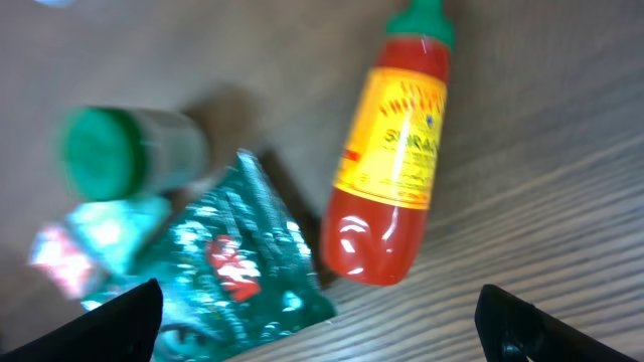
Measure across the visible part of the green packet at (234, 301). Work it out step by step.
True size ~ 13.3 cm
Opposite edges: (168, 230), (272, 341)
Apparent size = sqrt((272 - 168)**2 + (341 - 230)**2) = 152 px
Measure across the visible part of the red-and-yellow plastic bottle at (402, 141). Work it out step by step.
True size ~ 5.1 cm
Opposite edges: (353, 128), (437, 151)
Apparent size = sqrt((437 - 353)**2 + (151 - 128)**2) = 87 px
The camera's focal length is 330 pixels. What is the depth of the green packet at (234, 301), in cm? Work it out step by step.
Distance from the camera = focal length * true size / apparent size = 330 * 13.3 / 152 = 28.9 cm
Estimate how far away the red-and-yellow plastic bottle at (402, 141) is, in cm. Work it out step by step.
Distance from the camera = focal length * true size / apparent size = 330 * 5.1 / 87 = 19.3 cm
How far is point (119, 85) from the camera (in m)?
0.324
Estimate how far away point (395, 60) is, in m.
0.190
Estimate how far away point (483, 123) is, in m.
0.213
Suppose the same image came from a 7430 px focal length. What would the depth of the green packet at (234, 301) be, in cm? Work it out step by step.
Distance from the camera = focal length * true size / apparent size = 7430 * 13.3 / 152 = 650.1 cm
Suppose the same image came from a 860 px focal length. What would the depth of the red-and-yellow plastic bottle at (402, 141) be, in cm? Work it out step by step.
Distance from the camera = focal length * true size / apparent size = 860 * 5.1 / 87 = 50.4 cm
